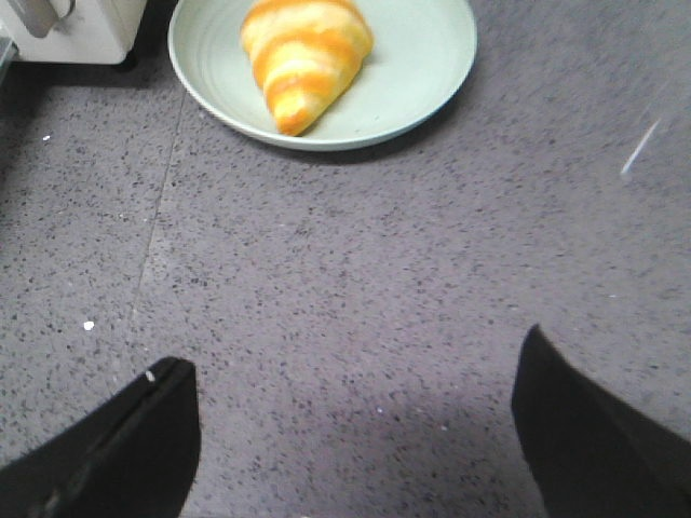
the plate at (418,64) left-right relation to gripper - Right.
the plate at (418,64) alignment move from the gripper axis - Right 1.8in, then up 2.4in.
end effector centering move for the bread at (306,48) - Left 1.0in, then up 2.8in.
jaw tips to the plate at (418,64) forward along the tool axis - 11.0in.
